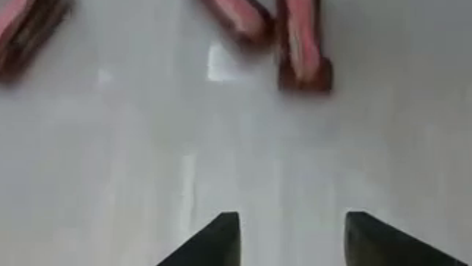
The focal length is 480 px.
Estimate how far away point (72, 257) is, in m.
0.296
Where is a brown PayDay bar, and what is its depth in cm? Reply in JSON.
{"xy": [307, 71], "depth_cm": 31.8}
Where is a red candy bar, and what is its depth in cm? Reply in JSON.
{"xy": [241, 13], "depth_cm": 33.5}
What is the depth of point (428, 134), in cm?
31.5
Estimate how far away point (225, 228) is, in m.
0.096
